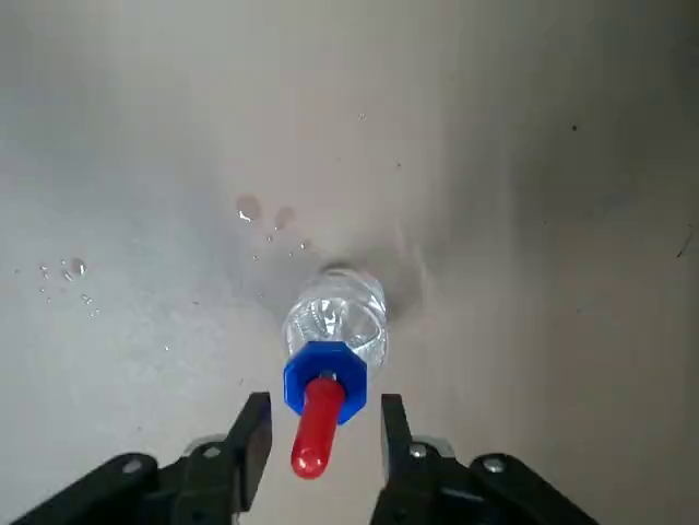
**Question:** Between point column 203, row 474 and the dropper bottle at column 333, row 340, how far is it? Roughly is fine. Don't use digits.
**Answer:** Ninety-six millimetres.

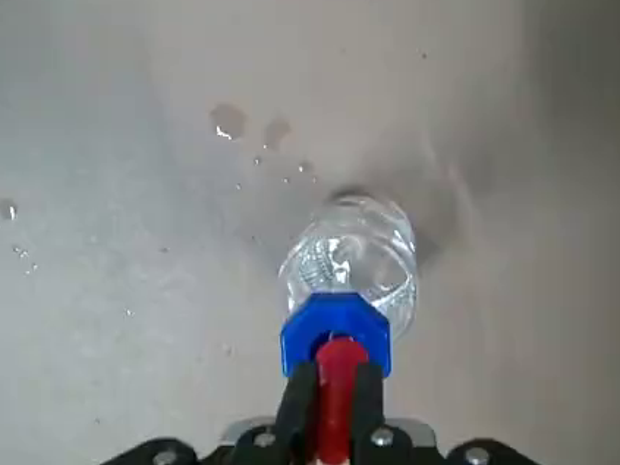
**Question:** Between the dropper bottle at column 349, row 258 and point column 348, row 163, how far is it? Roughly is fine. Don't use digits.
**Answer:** Seventy-one millimetres.

